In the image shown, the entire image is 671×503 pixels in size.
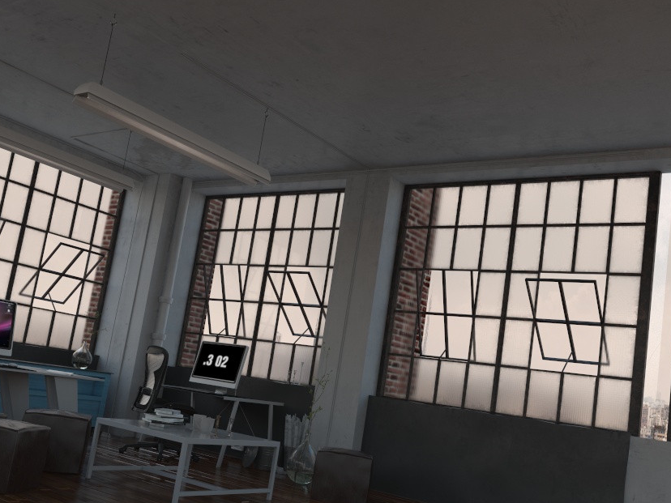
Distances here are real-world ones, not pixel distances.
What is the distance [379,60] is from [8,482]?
3694 millimetres

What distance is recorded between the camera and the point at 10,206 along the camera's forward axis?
27.1 ft

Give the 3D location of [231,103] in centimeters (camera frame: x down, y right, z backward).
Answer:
(-131, -92, -645)

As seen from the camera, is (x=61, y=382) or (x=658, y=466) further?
(x=61, y=382)

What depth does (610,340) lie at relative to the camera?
241 inches

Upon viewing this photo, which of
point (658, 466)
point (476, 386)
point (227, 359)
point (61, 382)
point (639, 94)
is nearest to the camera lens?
point (639, 94)

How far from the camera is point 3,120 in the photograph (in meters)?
7.89

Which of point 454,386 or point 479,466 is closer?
point 479,466

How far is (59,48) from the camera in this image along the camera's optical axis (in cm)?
586

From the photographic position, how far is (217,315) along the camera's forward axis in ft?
29.7

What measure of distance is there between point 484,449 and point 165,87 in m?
4.27

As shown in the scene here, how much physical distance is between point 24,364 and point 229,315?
241 centimetres

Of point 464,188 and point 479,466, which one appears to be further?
point 464,188

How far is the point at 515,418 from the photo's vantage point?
6287mm

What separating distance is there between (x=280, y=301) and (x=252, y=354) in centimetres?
72

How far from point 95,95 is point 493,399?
426cm

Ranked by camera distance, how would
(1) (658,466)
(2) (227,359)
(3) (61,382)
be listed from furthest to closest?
(2) (227,359)
(3) (61,382)
(1) (658,466)

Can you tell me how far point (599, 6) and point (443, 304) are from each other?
3.55m

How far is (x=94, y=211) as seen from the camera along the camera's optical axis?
916 centimetres

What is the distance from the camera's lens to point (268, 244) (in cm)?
869

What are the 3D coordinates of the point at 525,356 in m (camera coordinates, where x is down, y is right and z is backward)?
(0.97, 1.74, -6.53)

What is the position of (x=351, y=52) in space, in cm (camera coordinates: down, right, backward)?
(-141, 11, -515)

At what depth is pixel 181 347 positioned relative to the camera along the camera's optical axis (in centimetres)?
915
